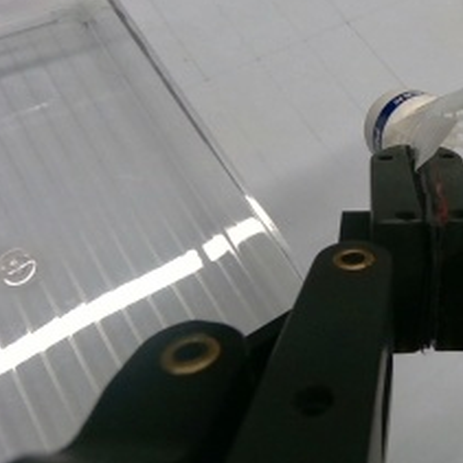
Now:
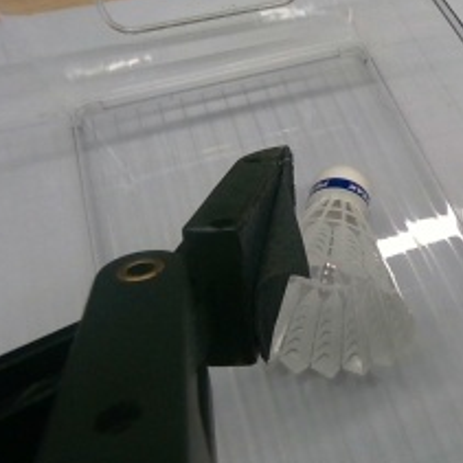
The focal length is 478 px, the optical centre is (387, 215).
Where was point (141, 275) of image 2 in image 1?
on the gripper
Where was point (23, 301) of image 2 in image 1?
out of view
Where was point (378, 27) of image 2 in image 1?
out of view
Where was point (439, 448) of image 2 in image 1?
hidden
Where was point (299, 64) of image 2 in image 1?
[3, 35]
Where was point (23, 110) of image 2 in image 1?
out of view
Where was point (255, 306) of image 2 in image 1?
on the gripper
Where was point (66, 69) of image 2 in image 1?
out of view
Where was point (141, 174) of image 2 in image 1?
out of view
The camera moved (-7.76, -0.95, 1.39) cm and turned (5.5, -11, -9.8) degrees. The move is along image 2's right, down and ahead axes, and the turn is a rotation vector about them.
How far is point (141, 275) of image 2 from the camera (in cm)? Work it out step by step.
In image 1: it moves with the camera, so can't triangulate
Depth by eye ≈ 7.2 cm
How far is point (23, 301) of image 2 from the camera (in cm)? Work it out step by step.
In image 1: out of view, so can't triangulate
Depth by eye ≈ 18.4 cm
